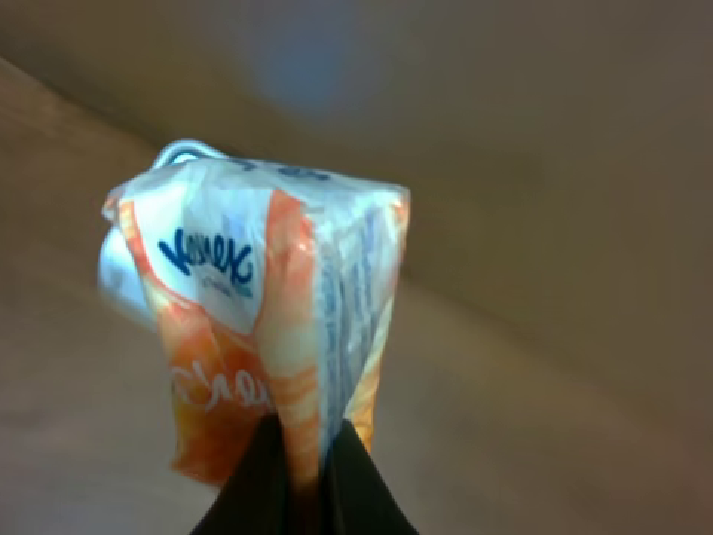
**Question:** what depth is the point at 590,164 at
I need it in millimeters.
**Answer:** I'd estimate 302 mm.

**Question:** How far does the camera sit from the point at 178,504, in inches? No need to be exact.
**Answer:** The camera is 13 in from the point at 178,504.

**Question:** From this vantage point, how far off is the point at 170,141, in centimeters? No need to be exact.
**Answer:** Maybe 45 cm.

